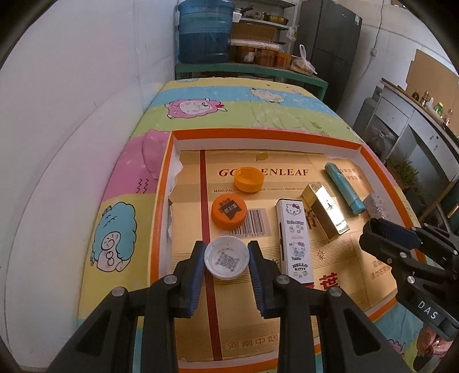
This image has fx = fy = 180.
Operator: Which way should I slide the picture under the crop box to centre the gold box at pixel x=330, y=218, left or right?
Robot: Left
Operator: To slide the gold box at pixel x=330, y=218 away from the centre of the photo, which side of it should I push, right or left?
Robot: Left
